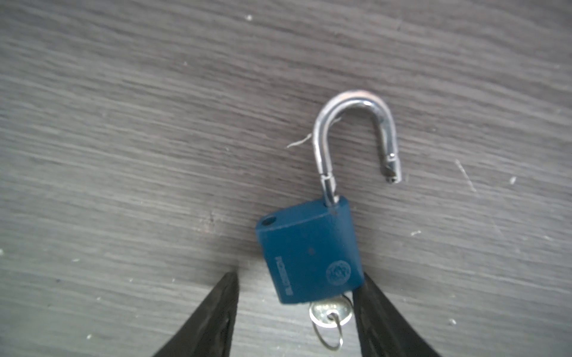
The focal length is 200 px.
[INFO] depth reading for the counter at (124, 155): 3.3 inches
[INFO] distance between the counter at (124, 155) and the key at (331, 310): 4.3 inches
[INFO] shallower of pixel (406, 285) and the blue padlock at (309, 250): the blue padlock at (309, 250)
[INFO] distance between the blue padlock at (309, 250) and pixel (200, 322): 1.6 inches
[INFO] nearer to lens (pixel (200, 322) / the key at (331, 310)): pixel (200, 322)
